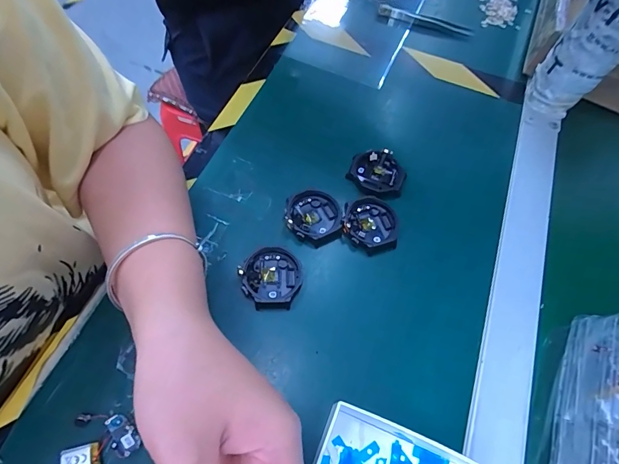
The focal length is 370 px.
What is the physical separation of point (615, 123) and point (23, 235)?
619mm

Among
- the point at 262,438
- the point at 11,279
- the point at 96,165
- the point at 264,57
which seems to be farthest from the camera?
the point at 264,57

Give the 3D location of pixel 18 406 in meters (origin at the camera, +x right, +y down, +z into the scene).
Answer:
(-0.199, 0.120, 0.246)

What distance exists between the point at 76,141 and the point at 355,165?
237mm

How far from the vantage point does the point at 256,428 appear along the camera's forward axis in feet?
0.550

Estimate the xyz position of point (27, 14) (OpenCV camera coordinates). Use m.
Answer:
(-0.152, -0.117, 0.200)

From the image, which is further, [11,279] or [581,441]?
[581,441]

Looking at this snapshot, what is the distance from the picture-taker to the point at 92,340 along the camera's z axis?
27.4 cm

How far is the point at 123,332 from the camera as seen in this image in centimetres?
27.7

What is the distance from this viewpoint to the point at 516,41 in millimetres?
526

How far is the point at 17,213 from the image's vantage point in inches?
8.04

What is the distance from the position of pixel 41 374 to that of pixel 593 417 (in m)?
0.379

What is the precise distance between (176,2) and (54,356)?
1.871 ft

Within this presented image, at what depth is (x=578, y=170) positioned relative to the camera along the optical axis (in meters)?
0.583

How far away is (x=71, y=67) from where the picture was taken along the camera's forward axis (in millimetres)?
226

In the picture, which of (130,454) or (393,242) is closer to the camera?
(130,454)

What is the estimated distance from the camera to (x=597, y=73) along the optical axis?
387mm

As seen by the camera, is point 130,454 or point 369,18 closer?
point 130,454

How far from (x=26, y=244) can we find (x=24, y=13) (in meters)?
0.125

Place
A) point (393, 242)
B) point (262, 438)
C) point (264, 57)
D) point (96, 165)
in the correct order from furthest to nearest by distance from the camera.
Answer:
point (264, 57)
point (393, 242)
point (96, 165)
point (262, 438)

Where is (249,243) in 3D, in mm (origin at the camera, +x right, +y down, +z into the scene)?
(-54, 10, 328)

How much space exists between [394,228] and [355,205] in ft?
0.135

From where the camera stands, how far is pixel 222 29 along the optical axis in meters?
0.601
